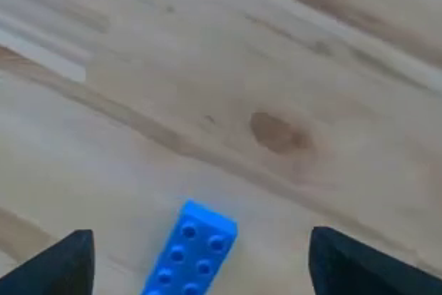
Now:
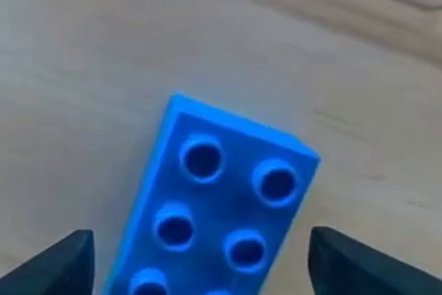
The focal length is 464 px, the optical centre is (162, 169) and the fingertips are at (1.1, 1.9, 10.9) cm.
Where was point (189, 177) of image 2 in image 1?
[184, 237]
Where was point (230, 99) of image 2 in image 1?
[210, 204]
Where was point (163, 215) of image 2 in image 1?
[173, 249]
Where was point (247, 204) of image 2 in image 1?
[205, 250]
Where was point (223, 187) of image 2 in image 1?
[196, 242]
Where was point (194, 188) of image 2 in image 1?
[186, 241]
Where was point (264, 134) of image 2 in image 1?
[217, 223]
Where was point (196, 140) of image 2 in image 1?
[187, 224]
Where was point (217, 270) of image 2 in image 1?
[192, 273]
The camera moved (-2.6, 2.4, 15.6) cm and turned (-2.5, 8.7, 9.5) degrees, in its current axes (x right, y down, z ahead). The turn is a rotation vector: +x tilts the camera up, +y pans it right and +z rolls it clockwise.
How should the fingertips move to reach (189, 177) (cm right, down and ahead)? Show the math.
In image 1: (184, 237)
Lens distortion: small
Without the rotation = (184, 237) rotated by (2.5, -8.7, -9.5) degrees = (123, 218)
Parallax in x = 123 - 189 = -66 px
Pixels from centre = 123 - 162 = -39 px
Depth = (focal length · move right - pixels from centre · move ahead) / parallax = (464 · (-2.6) - (-39) · 15.6) / (-66) = (-1206.4 - (-608.4)) / (-66) = -598 / (-66) = 9.1 cm
Right of the camera = (x - centre x) · depth / focal length = (189 - 162) · 9.1 / 464 = 0.5 cm
Down from the camera = (y - centre y) · depth / focal length = (177 - 169) · 9.1 / 464 = 0.2 cm
From the fingertips = (right, down, depth) - fingertips = (0.5, 0.2, 9.1) - (1.1, 1.9, 10.9) = (-0.6, -1.7, -1.8) cm
Would closing now pinch that exact spot? no
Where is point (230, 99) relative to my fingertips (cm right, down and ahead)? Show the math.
In image 1: (210, 204)
Lens distortion: small
Without the rotation = (210, 204) rotated by (2.5, -8.7, -9.5) degrees = (143, 181)
Parallax in x = 143 - 230 = -87 px
Pixels from centre = 143 - 162 = -19 px
Depth = (focal length · move right - pixels from centre · move ahead) / parallax = (464 · (-2.6) - (-19) · 15.6) / (-87) = (-1206.4 - (-296.4)) / (-87) = -910 / (-87) = 10.5 cm
Right of the camera = (x - centre x) · depth / focal length = (230 - 162) · 10.5 / 464 = 1.5 cm
Down from the camera = (y - centre y) · depth / focal length = (99 - 169) · 10.5 / 464 = -1.6 cm
From the fingertips = (right, down, depth) - fingertips = (1.5, -1.6, 10.5) - (1.1, 1.9, 10.9) = (0.4, -3.5, -0.4) cm
Would closing now pinch that exact spot? no
